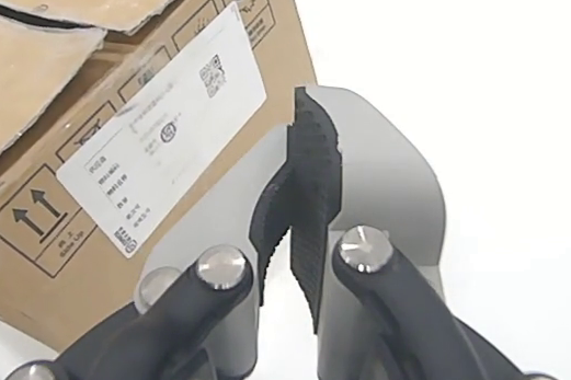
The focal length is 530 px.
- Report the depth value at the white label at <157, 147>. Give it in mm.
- 272mm.
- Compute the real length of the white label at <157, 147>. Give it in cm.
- That's around 12.8cm.
